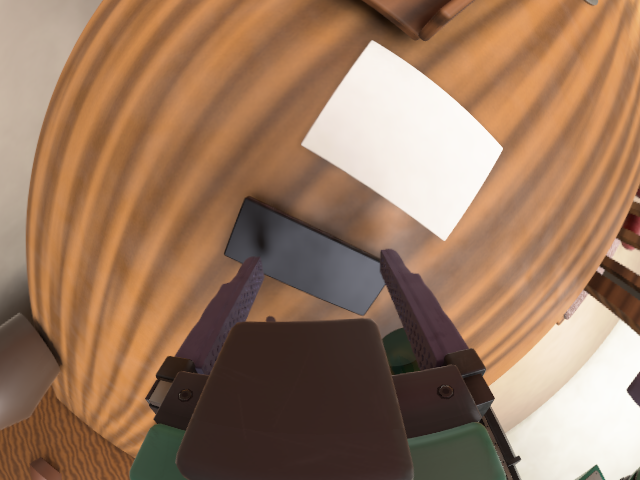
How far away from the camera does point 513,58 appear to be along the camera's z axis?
0.433 feet

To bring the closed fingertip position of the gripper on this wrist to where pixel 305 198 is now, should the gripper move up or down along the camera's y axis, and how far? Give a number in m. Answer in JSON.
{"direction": "up", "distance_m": 0.048}

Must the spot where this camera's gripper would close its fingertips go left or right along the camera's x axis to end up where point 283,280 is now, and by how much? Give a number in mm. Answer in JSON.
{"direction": "left", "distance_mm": 30}

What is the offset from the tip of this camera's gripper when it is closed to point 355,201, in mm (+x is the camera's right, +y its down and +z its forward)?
(26, -46, 15)

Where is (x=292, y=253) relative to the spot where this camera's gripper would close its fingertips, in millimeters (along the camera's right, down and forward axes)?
(-21, -6, 19)

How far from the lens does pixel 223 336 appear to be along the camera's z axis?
0.313 feet

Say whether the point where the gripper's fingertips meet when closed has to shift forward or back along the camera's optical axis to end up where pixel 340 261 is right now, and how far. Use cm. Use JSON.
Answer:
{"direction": "forward", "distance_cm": 2.1}

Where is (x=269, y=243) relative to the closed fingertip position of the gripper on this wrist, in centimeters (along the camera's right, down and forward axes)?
(-3.9, -1.4, 1.6)

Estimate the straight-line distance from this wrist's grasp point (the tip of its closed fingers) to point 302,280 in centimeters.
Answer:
3.4

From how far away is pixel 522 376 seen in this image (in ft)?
4.736

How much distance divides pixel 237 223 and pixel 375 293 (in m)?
0.123

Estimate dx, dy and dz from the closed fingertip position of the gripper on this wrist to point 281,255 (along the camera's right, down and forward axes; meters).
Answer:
(-0.030, -0.005, 0.019)

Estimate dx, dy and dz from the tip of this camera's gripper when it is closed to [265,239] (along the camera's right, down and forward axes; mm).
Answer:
(-42, -17, 15)

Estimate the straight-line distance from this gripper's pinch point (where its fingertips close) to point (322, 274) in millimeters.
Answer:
27

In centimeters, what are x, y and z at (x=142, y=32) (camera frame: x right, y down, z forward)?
(-16.3, -19.1, 12.7)

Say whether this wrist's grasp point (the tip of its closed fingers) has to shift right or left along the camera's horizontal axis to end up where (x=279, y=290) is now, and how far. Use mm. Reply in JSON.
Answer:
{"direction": "left", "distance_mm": 36}

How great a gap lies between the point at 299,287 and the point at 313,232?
4.8 centimetres

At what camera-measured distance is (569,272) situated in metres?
0.206

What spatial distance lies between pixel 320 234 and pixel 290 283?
48 mm

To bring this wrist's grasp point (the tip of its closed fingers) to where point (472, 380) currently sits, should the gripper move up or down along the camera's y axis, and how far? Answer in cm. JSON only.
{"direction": "down", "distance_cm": 2.7}
